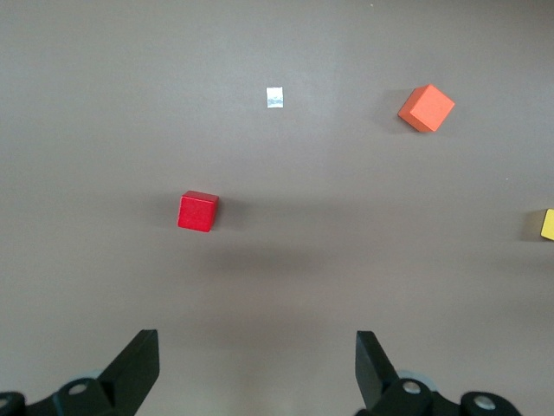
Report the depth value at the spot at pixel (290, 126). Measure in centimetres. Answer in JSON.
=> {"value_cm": 52.4}
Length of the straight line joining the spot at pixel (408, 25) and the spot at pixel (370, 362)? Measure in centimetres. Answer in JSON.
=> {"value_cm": 52.5}
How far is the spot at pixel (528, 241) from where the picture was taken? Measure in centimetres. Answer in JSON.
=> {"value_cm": 58.8}
